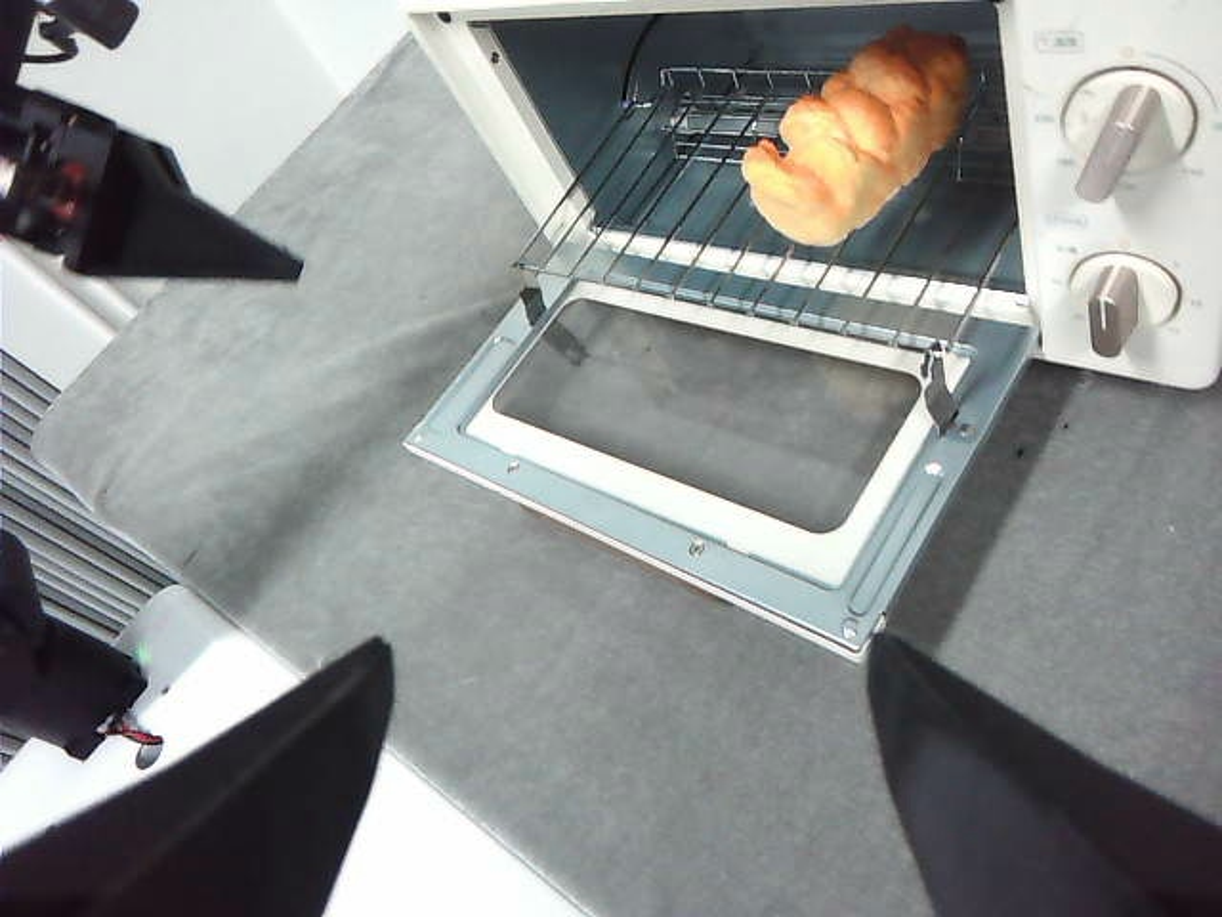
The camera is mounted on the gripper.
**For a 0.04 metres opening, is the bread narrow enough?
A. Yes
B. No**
B

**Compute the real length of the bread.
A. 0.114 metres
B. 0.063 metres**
A

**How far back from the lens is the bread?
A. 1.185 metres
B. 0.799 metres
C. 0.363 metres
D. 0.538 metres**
C

